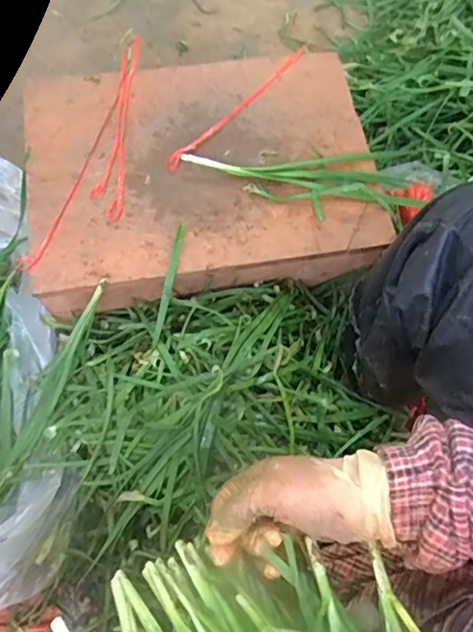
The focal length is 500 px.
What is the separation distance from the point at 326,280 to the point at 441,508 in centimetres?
44.9

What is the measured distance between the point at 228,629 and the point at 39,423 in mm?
390

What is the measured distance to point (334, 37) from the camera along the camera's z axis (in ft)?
3.631

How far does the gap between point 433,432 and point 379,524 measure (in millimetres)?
70

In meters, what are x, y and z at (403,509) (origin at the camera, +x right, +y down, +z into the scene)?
(0.110, 0.128, 0.333)

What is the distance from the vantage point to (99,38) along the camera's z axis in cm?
106.9

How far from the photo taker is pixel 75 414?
0.618 metres

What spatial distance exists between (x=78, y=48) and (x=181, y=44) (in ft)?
0.721

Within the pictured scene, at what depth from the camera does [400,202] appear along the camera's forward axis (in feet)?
2.170

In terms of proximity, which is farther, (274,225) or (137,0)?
(137,0)

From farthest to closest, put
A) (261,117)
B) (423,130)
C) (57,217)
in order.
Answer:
(423,130), (261,117), (57,217)

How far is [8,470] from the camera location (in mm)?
627

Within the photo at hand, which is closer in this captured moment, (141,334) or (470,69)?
(141,334)

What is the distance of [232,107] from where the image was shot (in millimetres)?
706

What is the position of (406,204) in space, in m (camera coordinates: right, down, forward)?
(0.224, -0.147, 0.663)

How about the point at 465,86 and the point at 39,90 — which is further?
the point at 465,86

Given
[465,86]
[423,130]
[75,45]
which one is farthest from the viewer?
[75,45]

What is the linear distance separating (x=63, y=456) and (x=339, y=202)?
0.470 m

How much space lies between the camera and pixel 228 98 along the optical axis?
707mm

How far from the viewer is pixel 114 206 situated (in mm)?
630

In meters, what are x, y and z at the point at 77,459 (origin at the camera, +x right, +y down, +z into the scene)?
(-0.196, 0.176, 0.620)

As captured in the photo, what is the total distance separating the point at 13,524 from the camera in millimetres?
553

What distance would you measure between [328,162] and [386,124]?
1.331ft
